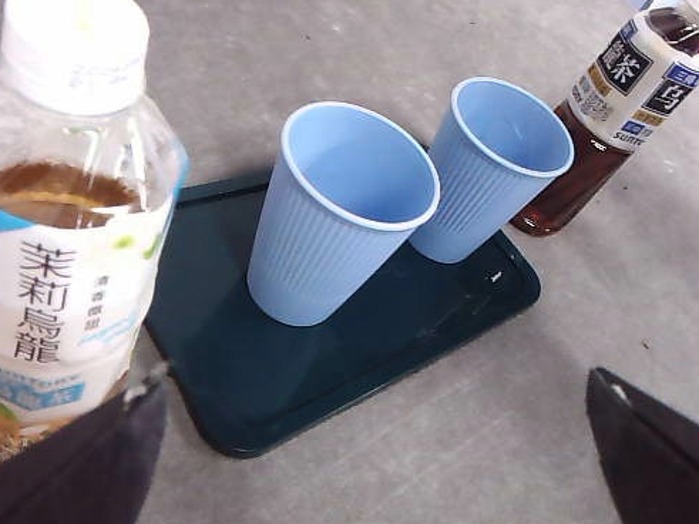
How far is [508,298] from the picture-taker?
1.496ft

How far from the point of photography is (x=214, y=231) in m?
0.394

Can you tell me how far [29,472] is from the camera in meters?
0.090

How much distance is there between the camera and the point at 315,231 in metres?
0.303

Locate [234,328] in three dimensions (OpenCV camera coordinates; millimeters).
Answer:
(-63, 36, 360)

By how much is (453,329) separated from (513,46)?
0.420 m

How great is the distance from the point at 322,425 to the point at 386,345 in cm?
6.7

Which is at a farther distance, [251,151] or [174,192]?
[251,151]

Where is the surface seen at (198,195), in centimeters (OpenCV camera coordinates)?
(-9.3, -4.1, 40.3)

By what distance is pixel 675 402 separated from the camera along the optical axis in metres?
0.464

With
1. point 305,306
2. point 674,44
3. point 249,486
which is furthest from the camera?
point 674,44

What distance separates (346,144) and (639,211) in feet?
1.224

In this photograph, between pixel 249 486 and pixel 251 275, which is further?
pixel 251 275

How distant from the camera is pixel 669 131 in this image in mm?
730

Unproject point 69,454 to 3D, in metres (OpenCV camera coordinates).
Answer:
(-0.039, 0.027, 0.095)

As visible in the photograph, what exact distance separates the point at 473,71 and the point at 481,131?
0.779 feet

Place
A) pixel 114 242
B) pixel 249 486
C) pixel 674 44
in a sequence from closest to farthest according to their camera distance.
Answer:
pixel 114 242, pixel 249 486, pixel 674 44

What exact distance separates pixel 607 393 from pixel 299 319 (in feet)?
0.878

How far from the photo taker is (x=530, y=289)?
1.528ft

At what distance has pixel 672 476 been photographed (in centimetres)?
9.1

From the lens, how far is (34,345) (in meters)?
0.199

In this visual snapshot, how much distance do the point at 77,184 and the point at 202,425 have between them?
7.23 inches

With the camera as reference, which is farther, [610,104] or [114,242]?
[610,104]
